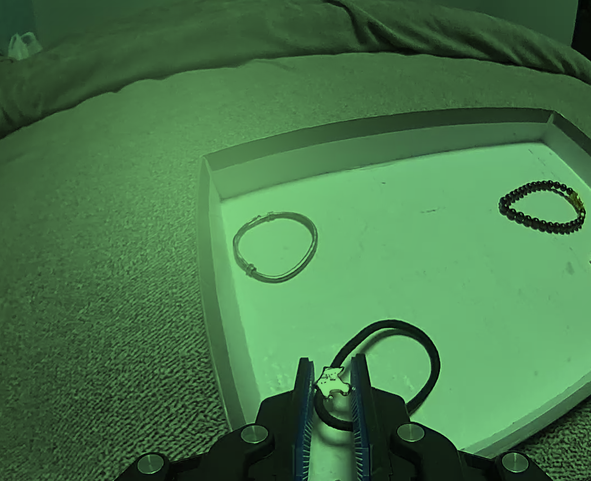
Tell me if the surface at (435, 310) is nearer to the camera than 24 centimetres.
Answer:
Yes
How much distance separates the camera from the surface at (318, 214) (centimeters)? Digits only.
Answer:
20.9
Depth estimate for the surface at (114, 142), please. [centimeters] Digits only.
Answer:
35.6
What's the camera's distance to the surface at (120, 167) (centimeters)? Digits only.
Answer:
29.9
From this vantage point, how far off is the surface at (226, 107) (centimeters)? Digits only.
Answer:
38.3
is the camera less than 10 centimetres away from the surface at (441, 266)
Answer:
No
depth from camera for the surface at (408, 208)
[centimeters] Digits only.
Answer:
20.4
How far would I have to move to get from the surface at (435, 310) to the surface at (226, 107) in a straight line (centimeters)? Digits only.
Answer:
33.8
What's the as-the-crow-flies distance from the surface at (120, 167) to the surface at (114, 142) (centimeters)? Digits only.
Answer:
8.6
